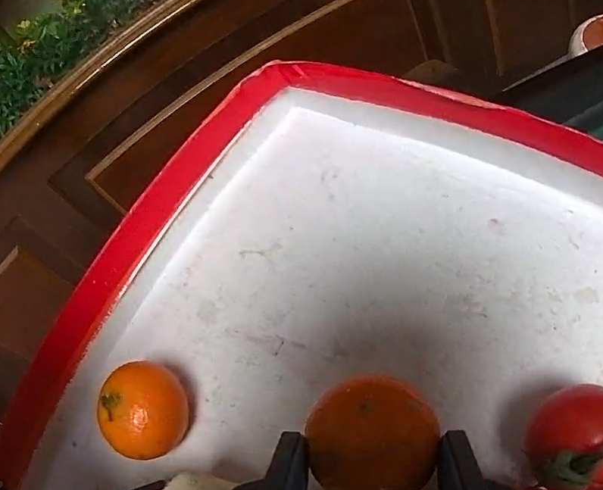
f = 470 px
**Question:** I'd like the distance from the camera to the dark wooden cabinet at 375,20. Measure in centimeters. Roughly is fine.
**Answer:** 80 centimeters

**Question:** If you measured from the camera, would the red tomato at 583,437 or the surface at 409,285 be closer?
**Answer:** the red tomato at 583,437

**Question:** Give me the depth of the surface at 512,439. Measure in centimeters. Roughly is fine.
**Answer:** 12 centimeters

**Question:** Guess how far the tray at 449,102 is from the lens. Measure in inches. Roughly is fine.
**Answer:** 6 inches

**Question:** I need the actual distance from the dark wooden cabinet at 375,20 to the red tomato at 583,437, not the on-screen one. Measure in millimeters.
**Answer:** 854 millimeters

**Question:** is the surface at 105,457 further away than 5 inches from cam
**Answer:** yes

